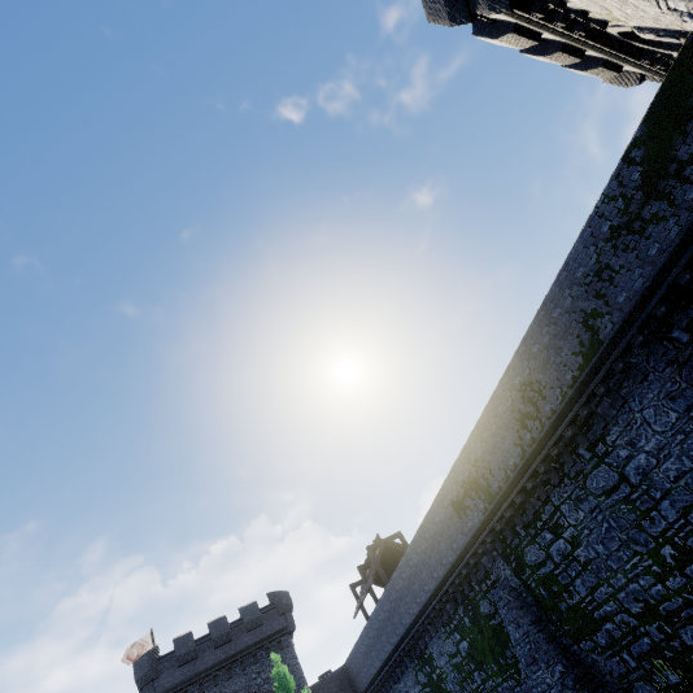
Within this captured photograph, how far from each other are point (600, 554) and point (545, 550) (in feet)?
7.59

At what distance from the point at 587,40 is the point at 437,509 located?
19542 millimetres

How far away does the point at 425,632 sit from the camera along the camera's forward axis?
23.8 metres

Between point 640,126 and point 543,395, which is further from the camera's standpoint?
point 543,395

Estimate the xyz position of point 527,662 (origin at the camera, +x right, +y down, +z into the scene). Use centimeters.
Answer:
(715, 1240, 1584)

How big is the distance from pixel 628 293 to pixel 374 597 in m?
27.6

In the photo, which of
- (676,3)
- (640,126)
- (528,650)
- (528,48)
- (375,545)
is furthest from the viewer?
(375,545)

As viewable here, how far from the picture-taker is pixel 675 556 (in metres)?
11.9

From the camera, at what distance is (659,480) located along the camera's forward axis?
12.0 meters

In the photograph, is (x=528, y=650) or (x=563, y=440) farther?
(x=528, y=650)

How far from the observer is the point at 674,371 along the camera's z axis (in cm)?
1126

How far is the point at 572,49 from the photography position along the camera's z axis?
1419 cm

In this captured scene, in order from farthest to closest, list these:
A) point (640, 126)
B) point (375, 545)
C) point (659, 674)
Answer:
point (375, 545) → point (659, 674) → point (640, 126)

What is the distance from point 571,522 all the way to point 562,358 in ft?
20.2

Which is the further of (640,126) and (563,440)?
(563,440)

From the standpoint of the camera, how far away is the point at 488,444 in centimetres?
1701

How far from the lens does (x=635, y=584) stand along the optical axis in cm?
1300

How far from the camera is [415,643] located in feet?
81.5

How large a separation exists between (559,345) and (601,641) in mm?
10744

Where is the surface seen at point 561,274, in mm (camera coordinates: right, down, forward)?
(7026, -2335, 13254)

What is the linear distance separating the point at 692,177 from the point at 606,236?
234 centimetres

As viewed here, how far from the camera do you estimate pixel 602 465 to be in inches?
528

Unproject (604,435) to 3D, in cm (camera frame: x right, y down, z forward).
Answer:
(848, 292, 1323)
